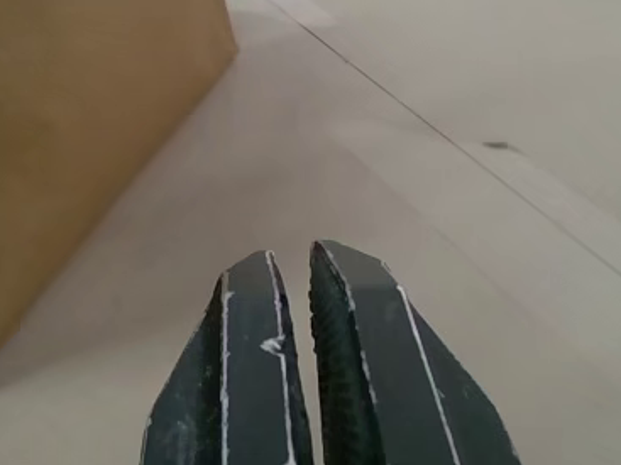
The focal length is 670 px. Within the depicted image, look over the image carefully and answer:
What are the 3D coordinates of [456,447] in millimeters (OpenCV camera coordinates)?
(13, 20, 64)

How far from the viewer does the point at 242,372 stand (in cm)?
6.7

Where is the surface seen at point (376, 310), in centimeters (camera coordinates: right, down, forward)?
(0.7, 0.9, 7.6)

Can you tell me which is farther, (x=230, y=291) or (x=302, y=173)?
(x=302, y=173)

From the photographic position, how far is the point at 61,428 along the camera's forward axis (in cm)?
18.6

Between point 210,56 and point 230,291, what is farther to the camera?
point 210,56

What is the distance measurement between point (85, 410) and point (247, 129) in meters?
0.141

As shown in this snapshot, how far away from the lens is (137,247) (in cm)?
23.5

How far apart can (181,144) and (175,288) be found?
0.078 m

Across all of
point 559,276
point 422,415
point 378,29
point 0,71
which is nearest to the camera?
point 422,415

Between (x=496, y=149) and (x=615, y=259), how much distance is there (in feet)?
0.212

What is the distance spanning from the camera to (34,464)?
17.8cm

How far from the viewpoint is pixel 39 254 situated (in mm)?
206

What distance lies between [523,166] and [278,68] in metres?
0.122

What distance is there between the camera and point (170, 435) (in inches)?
2.50

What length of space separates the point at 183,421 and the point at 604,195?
236 mm

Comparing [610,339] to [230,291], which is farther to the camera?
[610,339]

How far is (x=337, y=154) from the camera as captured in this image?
275 mm

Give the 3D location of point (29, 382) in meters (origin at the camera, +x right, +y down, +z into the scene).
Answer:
(-0.085, 0.046, 0.195)

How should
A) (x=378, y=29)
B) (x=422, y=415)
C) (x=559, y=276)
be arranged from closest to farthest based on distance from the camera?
(x=422, y=415)
(x=559, y=276)
(x=378, y=29)

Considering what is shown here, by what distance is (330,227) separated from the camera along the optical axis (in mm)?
247

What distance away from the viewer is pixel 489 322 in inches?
8.71

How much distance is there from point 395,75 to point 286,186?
94 mm
